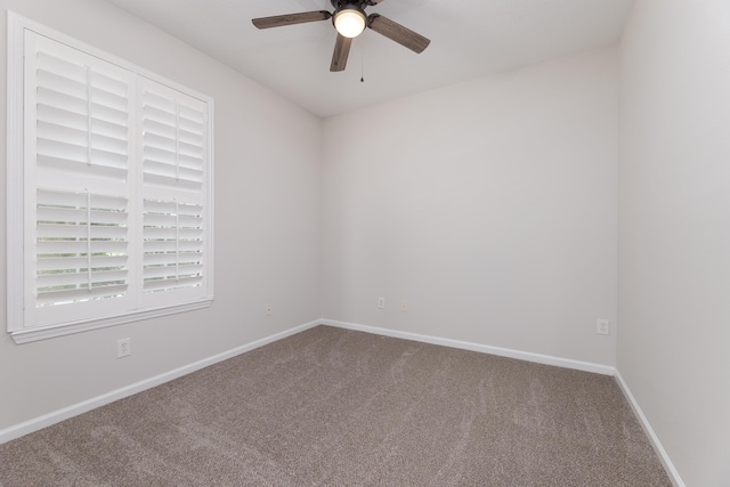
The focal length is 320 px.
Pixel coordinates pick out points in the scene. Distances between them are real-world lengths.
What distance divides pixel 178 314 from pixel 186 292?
0.17m

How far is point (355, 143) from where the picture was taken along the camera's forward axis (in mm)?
3754

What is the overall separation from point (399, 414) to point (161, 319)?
186 centimetres

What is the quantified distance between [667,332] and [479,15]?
2.19 meters

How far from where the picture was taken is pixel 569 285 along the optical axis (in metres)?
2.65

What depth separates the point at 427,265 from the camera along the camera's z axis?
3295 mm

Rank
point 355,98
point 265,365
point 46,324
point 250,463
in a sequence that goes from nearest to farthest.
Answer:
point 250,463, point 46,324, point 265,365, point 355,98

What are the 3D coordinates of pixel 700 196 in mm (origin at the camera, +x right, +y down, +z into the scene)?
(1330, -185, 1251)

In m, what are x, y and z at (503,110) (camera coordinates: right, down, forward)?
(1.27, -1.22, 2.90)

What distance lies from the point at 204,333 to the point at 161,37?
7.61ft

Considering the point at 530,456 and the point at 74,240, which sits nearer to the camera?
the point at 530,456

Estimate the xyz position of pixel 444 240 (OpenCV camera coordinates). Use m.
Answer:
(0.80, -0.03, 3.19)

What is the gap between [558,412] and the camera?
1960 millimetres

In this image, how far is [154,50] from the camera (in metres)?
2.30

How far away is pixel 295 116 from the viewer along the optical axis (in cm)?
361

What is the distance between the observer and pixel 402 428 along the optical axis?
1.81 metres

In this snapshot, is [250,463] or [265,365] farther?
[265,365]

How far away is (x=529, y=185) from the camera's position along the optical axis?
2789 millimetres

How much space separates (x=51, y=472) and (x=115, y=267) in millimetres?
1119

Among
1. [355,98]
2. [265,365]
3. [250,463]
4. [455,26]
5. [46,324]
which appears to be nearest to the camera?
[250,463]

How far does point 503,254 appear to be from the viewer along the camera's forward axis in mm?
2902

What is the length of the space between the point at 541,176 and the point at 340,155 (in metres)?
2.20

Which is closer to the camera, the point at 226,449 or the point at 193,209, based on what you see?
the point at 226,449
